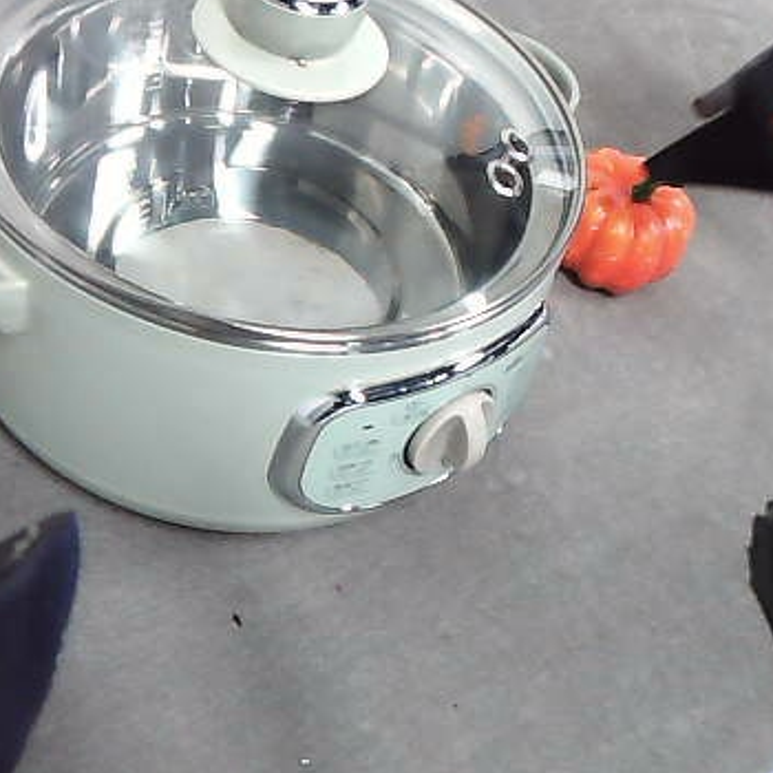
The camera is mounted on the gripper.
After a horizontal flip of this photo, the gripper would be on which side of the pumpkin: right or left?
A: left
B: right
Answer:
B
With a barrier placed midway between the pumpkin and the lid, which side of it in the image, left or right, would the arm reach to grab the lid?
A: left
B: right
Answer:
A
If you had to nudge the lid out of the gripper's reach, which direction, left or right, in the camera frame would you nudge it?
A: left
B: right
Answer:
A
